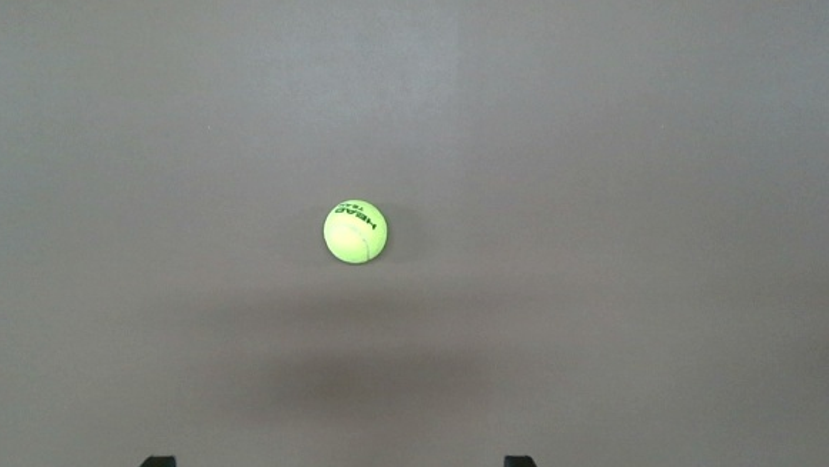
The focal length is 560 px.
measured fingertip distance to the tennis ball ... 16.0 inches
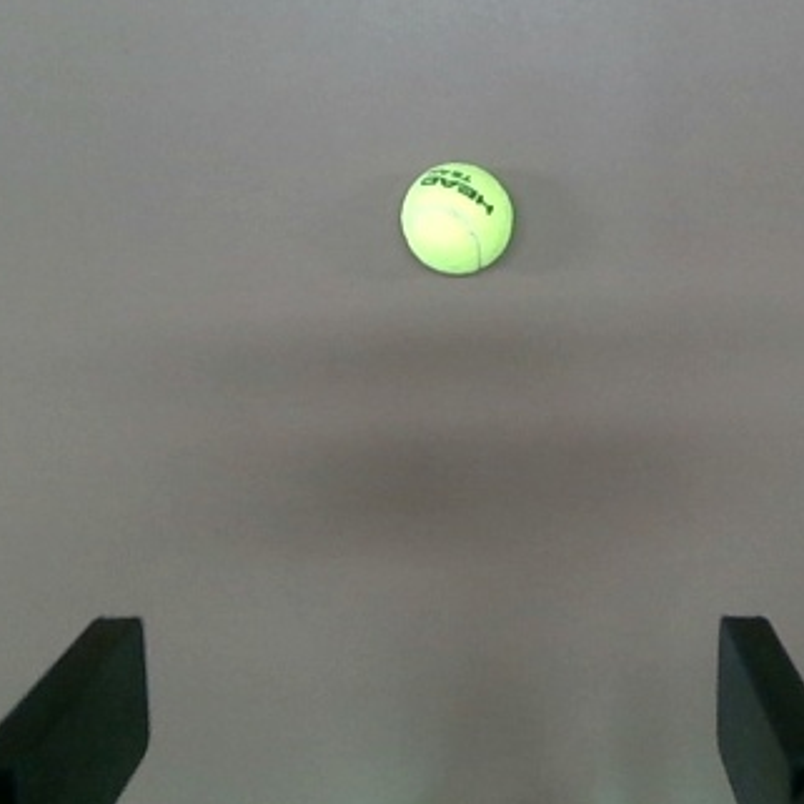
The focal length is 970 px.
measured fingertip distance to the tennis ball ... 16.0 inches
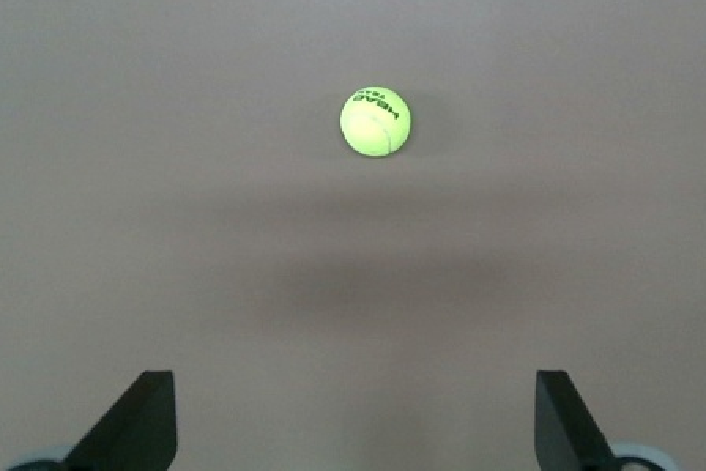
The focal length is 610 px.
measured fingertip distance to the tennis ball ... 16.0 inches
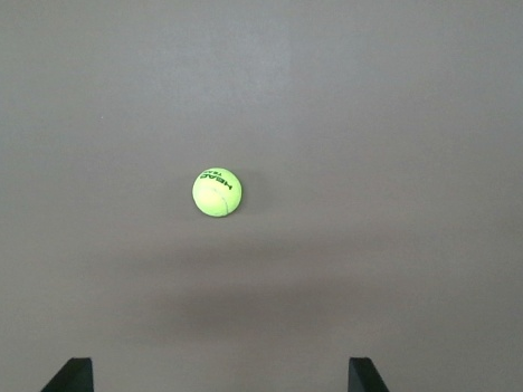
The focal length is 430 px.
measured fingertip distance to the tennis ball ... 16.4 inches
